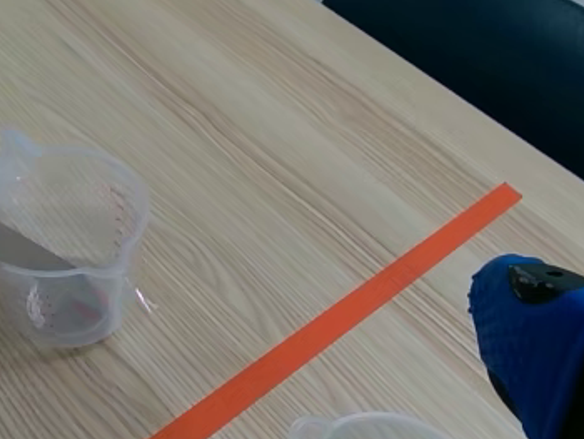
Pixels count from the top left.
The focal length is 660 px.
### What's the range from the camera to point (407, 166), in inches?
21.0 in

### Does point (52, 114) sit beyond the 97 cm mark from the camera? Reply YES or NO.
NO

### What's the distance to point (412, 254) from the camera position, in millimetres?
468 mm

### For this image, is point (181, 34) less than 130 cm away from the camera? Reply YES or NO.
YES

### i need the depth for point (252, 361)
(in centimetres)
38.6 cm

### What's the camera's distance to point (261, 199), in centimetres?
47.8 cm

